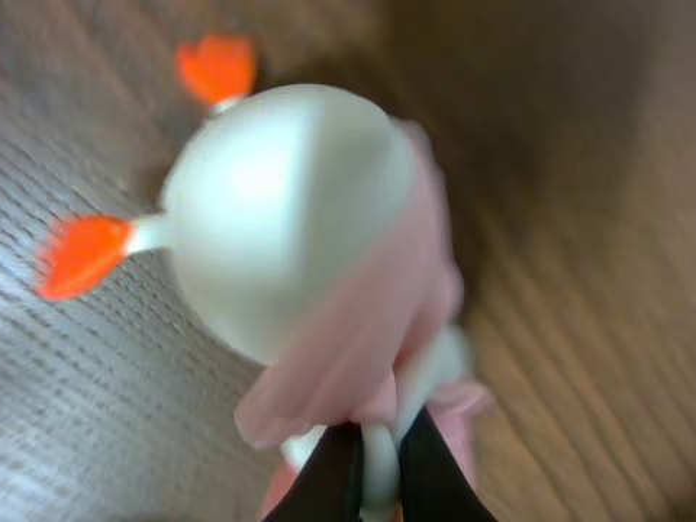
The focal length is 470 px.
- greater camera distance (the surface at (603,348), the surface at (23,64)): the surface at (603,348)
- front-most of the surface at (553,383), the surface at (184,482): the surface at (184,482)
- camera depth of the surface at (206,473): 14.5 cm
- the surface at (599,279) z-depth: 16.4 cm
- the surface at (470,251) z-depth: 14.7 cm
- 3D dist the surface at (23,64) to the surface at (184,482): 11.8 cm
